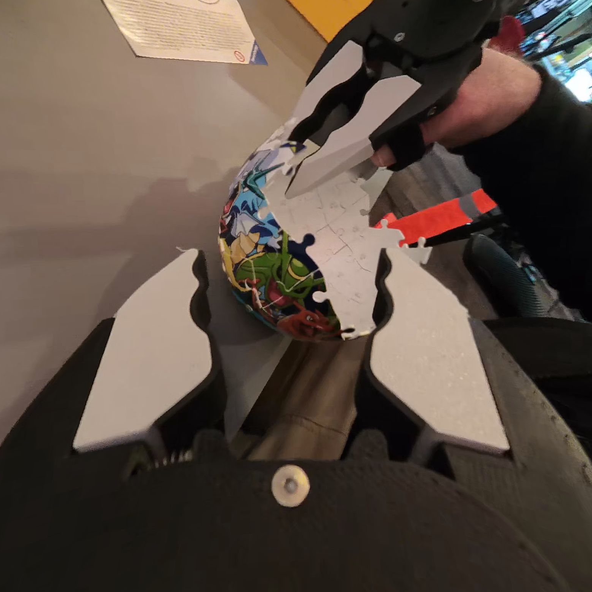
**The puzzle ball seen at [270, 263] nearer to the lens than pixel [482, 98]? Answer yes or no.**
yes

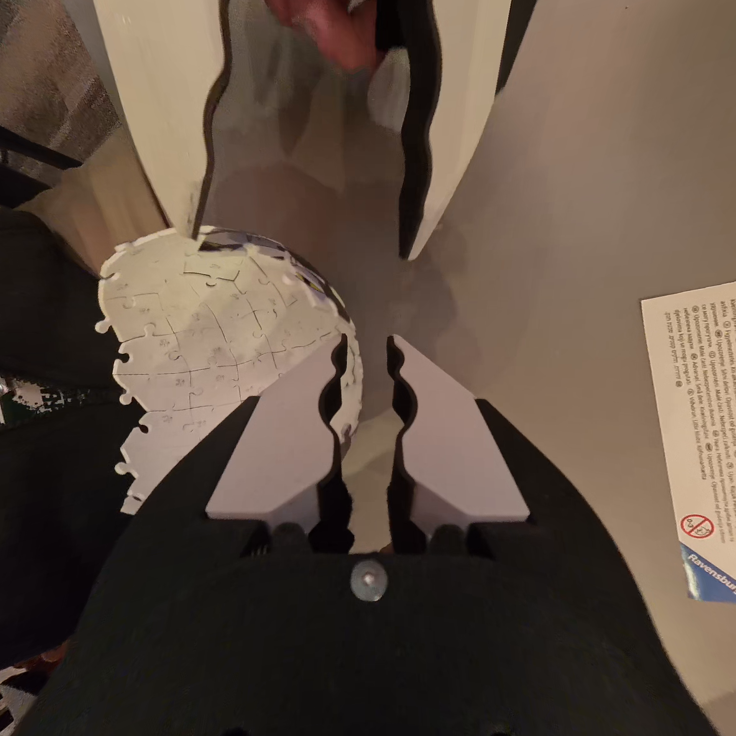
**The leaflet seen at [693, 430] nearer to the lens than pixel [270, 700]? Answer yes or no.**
no

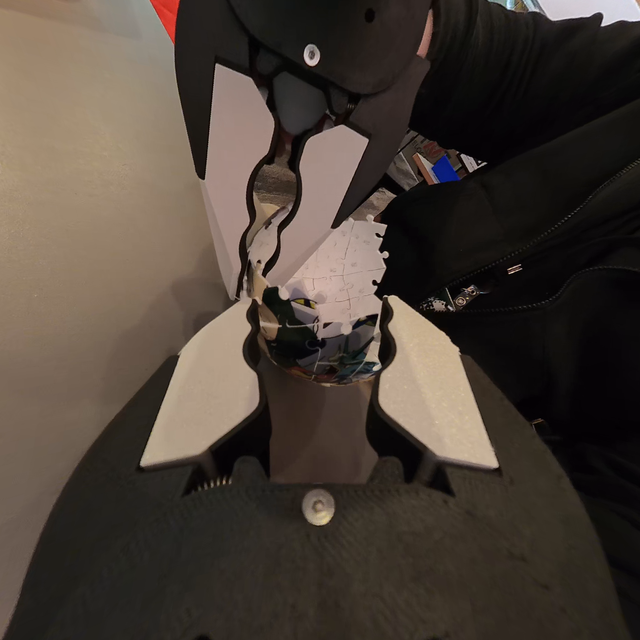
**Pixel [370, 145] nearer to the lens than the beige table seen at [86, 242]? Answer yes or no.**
yes

